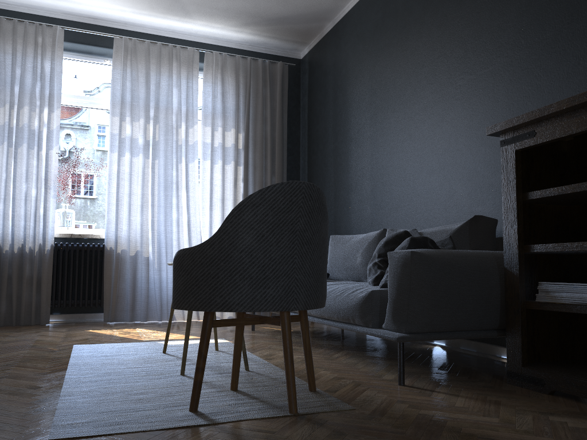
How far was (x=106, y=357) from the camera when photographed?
2852 mm

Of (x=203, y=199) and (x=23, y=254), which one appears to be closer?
(x=23, y=254)

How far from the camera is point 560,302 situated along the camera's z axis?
6.72 feet

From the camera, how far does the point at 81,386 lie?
7.05 ft

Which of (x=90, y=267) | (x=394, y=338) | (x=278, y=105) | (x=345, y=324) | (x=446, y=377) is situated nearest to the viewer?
(x=394, y=338)

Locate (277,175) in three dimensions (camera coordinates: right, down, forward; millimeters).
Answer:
(-175, -569, 5448)

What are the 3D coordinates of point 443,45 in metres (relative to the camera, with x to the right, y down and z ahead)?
(1.02, -1.24, 3.45)

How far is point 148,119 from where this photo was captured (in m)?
4.99

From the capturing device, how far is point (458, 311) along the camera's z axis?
7.40 feet

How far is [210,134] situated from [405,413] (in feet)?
13.2

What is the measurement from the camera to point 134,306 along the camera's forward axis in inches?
191

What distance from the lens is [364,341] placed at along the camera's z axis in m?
3.58

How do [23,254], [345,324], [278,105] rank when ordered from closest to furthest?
[345,324] → [23,254] → [278,105]

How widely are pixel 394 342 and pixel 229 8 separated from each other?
136 inches

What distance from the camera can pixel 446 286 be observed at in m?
2.23

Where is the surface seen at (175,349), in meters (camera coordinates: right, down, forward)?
(-0.74, 0.76, 3.16)

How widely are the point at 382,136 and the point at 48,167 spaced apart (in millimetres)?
3006

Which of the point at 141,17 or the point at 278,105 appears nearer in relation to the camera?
the point at 141,17

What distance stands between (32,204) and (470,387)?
13.3 ft

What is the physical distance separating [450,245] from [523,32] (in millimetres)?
1250

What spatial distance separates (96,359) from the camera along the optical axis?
2.80 meters

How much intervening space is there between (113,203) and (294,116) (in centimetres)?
224

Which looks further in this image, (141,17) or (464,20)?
(141,17)
